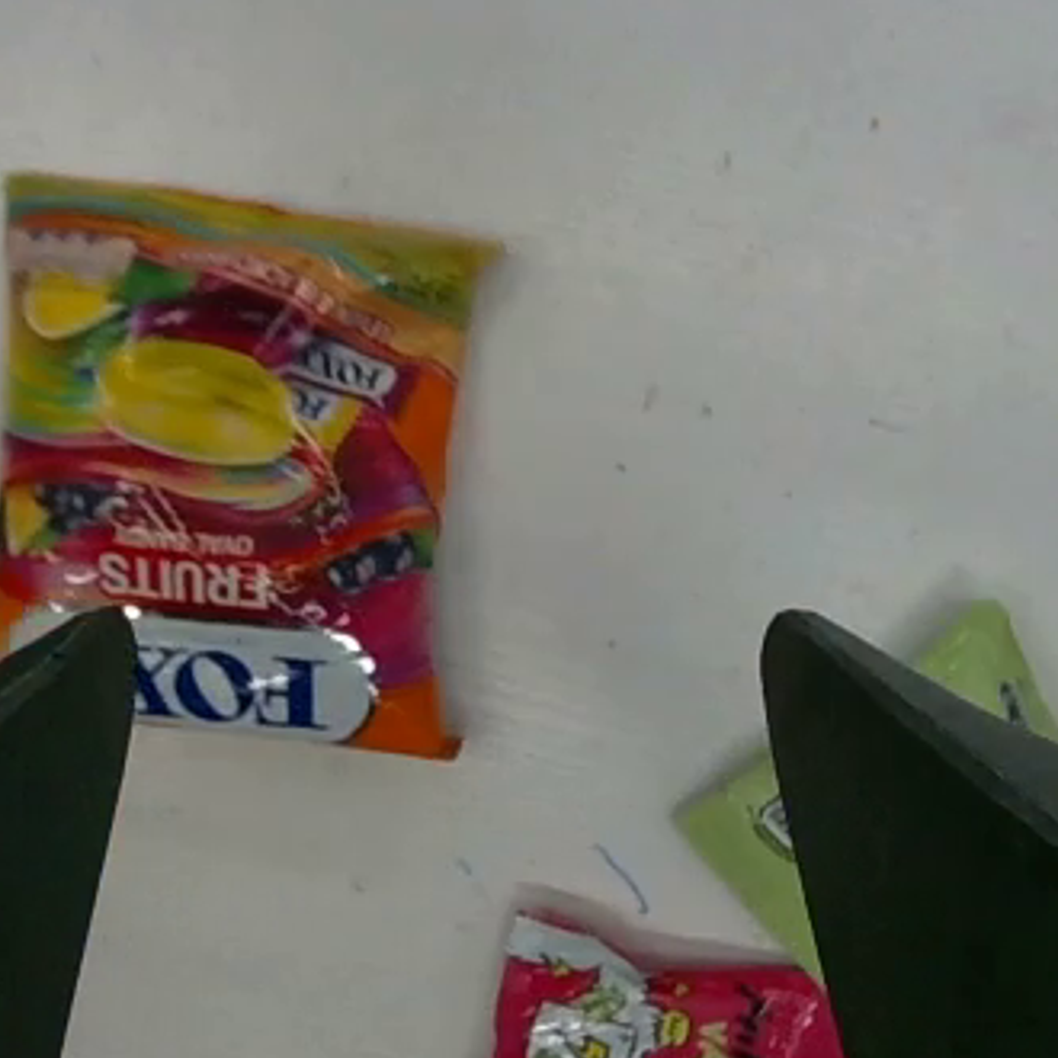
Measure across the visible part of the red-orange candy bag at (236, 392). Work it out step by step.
Real size: about 13.6 cm
Opposite edges: (208, 727), (252, 203)
Apparent size = sqrt((252 - 208)^2 + (727 - 203)^2) = 526 px
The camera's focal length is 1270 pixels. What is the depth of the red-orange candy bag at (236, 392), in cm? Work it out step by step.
Depth = focal length * real size / apparent size = 1270 * 13.6 / 526 = 32.8 cm
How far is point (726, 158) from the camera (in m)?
0.331
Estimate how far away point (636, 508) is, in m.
0.342
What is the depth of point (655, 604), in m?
0.343
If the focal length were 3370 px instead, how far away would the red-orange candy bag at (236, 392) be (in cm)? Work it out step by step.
Depth = focal length * real size / apparent size = 3370 * 13.6 / 526 = 87.1 cm
